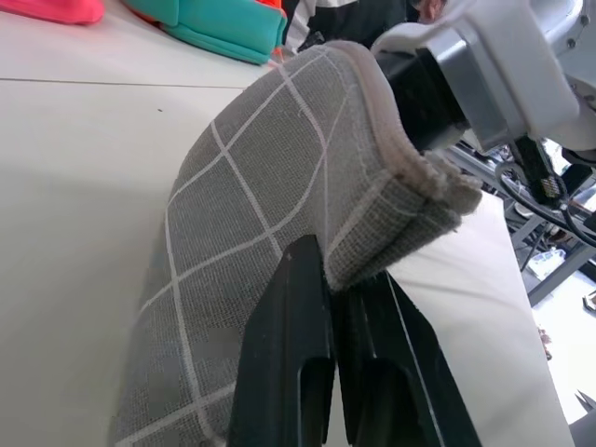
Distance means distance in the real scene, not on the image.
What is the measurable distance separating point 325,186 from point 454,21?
0.064 m

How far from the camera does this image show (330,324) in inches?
2.43

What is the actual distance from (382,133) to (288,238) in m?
0.045

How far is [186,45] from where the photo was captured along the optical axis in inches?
19.66

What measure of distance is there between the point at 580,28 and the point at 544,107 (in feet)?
0.293

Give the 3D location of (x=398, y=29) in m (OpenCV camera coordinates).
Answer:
(0.036, -0.069, 0.127)

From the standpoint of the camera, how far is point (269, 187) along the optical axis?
11.6cm

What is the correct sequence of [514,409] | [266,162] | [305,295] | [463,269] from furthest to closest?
[463,269] > [514,409] > [266,162] > [305,295]

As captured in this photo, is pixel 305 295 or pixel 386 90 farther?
pixel 386 90

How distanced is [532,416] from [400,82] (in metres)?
0.212

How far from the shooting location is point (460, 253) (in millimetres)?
353

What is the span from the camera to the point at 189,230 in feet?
0.438

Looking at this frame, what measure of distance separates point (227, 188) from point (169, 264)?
3.5 cm

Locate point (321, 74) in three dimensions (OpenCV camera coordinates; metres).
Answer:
(0.008, -0.046, 0.112)

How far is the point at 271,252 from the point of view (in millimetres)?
103

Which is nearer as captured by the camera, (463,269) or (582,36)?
(582,36)

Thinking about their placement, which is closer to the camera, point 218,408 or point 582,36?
point 218,408

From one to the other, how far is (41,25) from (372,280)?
0.409 meters

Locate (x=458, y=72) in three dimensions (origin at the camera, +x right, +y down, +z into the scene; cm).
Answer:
(4.8, -4.5, 10.6)

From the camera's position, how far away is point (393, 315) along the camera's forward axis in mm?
63

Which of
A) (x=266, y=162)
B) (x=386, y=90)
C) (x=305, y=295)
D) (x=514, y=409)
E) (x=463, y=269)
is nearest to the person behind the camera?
(x=305, y=295)

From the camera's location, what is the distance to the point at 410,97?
118 millimetres

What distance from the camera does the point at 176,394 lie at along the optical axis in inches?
3.59
